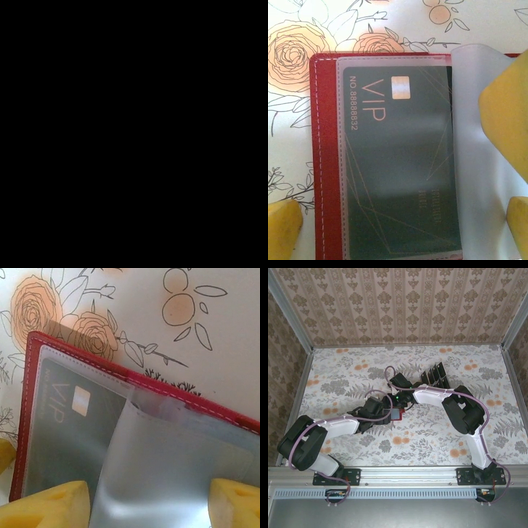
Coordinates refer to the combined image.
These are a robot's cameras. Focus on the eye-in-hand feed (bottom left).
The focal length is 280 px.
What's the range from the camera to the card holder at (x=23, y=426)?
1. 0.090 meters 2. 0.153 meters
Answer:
2.
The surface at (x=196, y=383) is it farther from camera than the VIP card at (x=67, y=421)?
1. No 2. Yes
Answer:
1.
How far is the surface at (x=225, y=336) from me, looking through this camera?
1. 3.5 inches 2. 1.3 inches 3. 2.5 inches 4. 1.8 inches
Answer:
1.
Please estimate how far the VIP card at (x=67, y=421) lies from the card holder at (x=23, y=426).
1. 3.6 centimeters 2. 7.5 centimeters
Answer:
1.
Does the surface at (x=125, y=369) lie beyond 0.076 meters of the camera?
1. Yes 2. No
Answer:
1.
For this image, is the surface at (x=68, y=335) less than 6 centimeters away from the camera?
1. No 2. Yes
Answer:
1.
